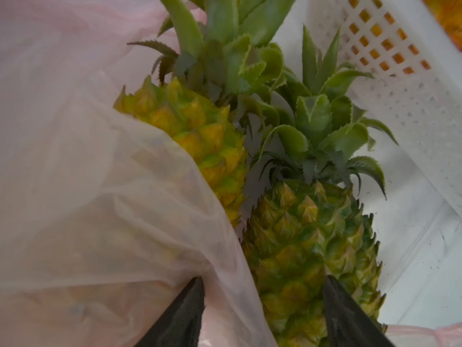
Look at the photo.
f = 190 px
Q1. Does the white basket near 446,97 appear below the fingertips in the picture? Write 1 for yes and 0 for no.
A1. 0

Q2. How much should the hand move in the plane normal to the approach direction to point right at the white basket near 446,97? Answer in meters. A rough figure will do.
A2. right by 0.12 meters, then up by 0.07 meters

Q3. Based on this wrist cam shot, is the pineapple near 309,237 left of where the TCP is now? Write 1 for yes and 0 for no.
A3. 0

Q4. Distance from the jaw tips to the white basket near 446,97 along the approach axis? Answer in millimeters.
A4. approx. 64 millimeters

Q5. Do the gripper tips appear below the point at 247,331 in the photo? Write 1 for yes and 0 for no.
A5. 0

